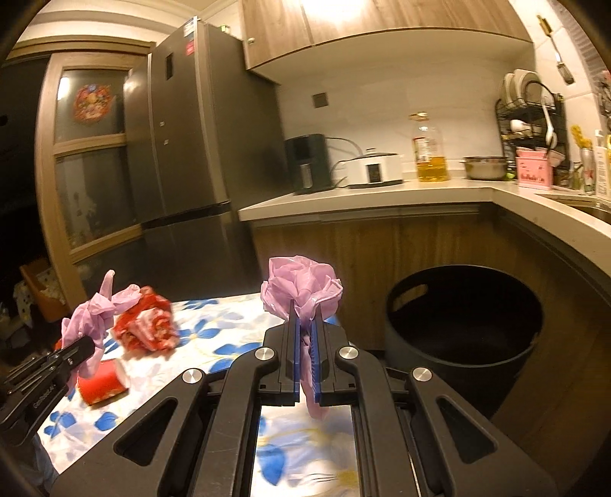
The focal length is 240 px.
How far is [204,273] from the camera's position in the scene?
103.8 cm

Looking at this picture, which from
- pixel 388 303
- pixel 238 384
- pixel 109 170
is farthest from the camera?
pixel 109 170

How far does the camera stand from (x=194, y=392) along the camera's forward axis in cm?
5.6

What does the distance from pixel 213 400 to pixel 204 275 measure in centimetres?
107.7

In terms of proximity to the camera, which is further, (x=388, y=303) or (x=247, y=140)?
(x=247, y=140)

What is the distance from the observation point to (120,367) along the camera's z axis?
25.3 centimetres

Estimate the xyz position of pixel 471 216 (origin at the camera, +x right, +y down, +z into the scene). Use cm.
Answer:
(57.6, -11.5, 65.7)

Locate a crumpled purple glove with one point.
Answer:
[302,291]

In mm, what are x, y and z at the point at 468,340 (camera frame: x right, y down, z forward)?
(283, 154, 312)

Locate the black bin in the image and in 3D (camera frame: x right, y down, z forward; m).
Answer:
(464, 325), at (0.280, 0.131, 0.327)

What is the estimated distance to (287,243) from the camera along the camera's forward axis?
96.9 cm

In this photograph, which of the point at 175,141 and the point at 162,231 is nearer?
the point at 175,141

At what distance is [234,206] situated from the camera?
3.163 ft

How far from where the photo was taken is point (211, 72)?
29.71 inches

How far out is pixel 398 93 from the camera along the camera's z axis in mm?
1033

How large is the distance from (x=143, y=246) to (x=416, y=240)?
151.6 centimetres

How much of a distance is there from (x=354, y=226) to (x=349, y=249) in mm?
91

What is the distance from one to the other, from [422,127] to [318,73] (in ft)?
2.383

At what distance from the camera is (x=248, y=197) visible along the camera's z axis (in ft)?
3.452
